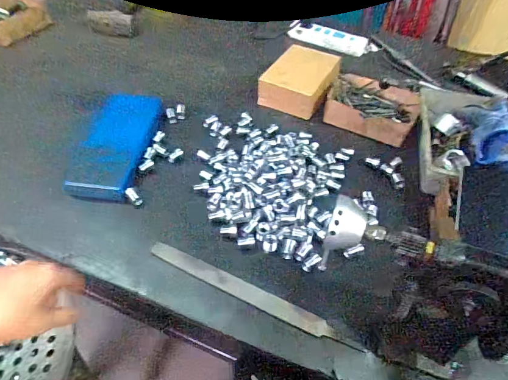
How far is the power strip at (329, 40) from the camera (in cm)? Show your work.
Edge pixels: (290, 29), (370, 50)
Actual size ~ 21.7 cm
Apparent size = sqrt((370 - 290)**2 + (50 - 29)**2) = 83 px
Focal length ~ 350 px
Distance from the camera = focal length * actual size / apparent size = 350 * 21.7 / 83 = 91.5 cm
